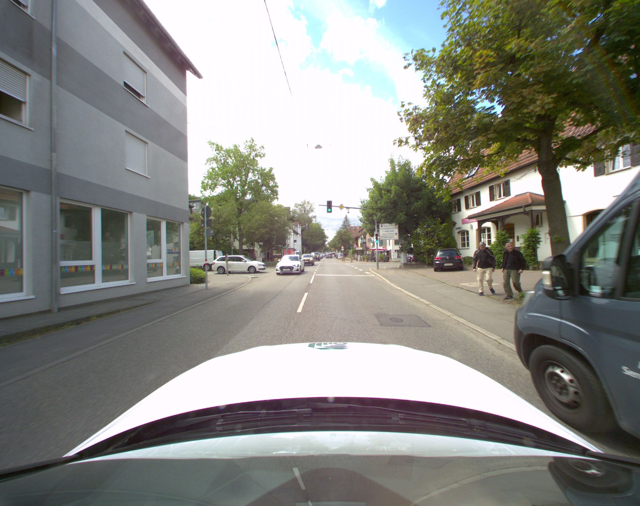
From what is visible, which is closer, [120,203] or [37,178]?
[37,178]

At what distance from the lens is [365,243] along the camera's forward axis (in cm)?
6884

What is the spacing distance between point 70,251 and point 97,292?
26.6 m

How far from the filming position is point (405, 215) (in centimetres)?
2062

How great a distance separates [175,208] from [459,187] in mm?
11911

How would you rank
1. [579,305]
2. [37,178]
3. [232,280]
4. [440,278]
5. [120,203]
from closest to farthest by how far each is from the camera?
[579,305] < [37,178] < [120,203] < [440,278] < [232,280]

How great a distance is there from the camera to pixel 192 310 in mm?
7020

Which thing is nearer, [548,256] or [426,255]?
[548,256]

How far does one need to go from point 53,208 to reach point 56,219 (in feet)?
1.04

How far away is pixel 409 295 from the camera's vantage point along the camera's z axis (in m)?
8.91

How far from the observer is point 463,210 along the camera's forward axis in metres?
19.6

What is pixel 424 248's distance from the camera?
62.5ft

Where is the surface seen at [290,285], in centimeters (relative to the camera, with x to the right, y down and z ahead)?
(-164, 162, 1145)

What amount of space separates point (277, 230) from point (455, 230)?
19.5 metres

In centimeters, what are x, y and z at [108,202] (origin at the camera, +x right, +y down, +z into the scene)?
(-719, -160, 797)

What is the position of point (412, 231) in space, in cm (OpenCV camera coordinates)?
(777, -173, 2117)

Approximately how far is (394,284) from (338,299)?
186 inches

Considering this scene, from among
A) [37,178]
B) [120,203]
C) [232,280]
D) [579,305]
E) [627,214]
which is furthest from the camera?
[232,280]

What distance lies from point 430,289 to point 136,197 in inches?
474

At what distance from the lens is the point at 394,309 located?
6.70 m

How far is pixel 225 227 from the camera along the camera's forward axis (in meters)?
26.7

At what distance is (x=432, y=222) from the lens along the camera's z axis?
19.7 meters

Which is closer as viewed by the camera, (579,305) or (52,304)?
(579,305)
